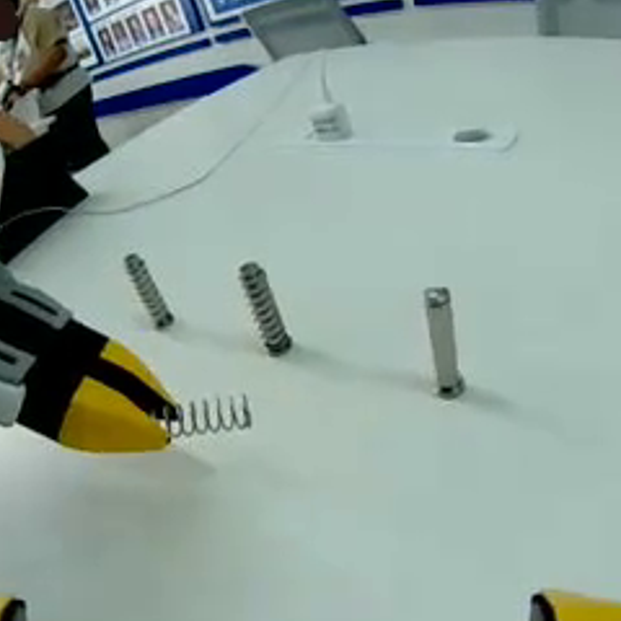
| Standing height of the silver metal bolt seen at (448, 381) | 0.057m |
